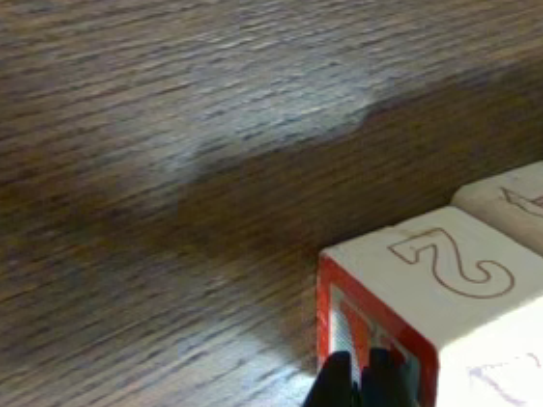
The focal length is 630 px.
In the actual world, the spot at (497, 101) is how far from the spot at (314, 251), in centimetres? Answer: About 4.6 centimetres
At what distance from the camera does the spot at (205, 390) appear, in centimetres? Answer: About 10.8 centimetres
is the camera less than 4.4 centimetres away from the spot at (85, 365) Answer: No
